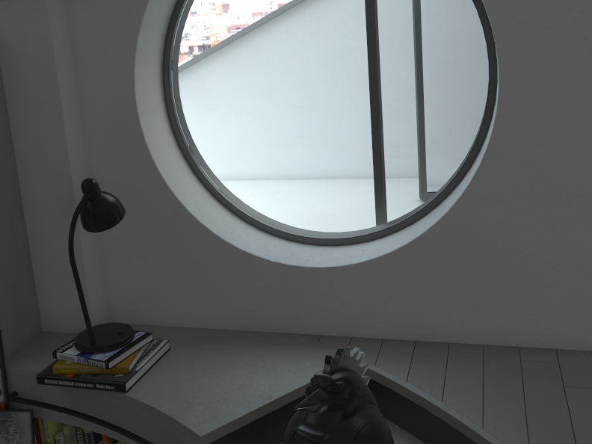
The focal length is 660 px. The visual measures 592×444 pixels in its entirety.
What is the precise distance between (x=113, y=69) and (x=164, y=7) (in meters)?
0.35

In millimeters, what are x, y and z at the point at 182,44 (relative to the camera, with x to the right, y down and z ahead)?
(-5784, -9001, 32997)

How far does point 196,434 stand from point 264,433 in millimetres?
274

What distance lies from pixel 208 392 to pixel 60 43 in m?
1.54

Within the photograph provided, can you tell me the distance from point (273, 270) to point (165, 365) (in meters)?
0.58

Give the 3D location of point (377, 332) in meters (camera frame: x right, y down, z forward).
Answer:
(0.33, 0.45, 2.76)

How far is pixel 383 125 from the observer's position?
1551 inches

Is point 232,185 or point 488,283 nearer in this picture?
point 488,283

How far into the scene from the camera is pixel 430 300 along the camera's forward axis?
8.73 ft

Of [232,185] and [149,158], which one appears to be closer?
[149,158]

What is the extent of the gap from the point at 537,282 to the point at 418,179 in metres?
37.3

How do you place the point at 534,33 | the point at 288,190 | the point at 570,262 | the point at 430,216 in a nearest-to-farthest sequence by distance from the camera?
1. the point at 534,33
2. the point at 570,262
3. the point at 430,216
4. the point at 288,190

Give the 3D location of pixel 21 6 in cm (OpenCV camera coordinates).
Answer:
(-113, -89, 266)

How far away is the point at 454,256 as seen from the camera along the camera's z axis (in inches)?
102

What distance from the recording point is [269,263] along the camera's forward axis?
2810 millimetres

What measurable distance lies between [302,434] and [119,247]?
1.54 meters

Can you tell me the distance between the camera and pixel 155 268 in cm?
297

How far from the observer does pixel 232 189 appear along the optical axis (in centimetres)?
2288

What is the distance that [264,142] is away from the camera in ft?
75.8

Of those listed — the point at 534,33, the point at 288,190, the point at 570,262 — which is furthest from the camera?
the point at 288,190

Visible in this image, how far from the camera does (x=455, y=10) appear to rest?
152 feet

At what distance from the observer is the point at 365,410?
1.84 meters
